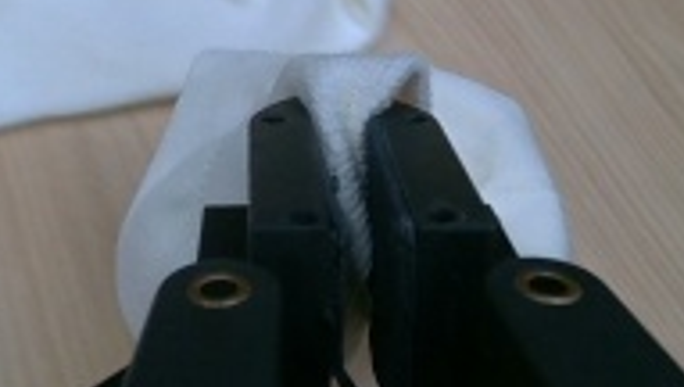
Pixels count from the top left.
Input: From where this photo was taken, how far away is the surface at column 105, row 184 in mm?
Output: It's 193 millimeters away.
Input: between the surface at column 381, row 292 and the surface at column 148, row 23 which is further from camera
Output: Probably the surface at column 148, row 23.
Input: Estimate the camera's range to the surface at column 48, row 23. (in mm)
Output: Its depth is about 206 millimeters.
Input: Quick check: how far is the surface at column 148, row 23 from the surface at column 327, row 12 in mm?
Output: Around 55 millimeters.
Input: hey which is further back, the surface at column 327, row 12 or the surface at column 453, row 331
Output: That would be the surface at column 327, row 12.
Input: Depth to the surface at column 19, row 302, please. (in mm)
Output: It's 176 millimeters away.
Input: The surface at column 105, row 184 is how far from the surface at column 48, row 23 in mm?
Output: I'd say 51 millimeters.
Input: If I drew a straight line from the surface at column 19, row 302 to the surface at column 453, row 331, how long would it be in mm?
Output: Roughly 130 millimeters in a straight line.
